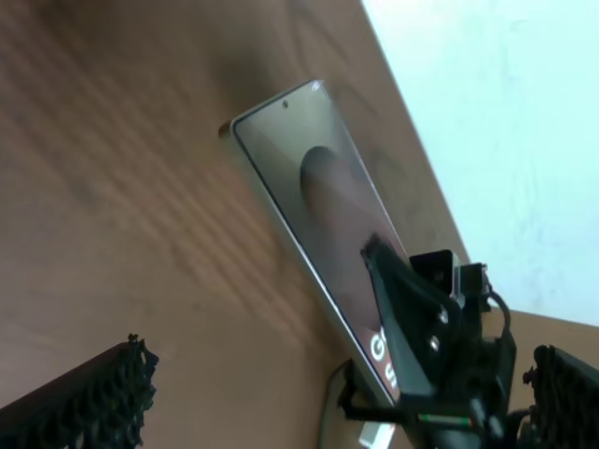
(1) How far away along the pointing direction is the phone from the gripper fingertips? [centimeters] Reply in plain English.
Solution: Measured along the approach axis, the fingertips are short of the phone by 11.8 centimeters.
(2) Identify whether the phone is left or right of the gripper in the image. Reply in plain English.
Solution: Relative to the end effector, the phone falls on the left.
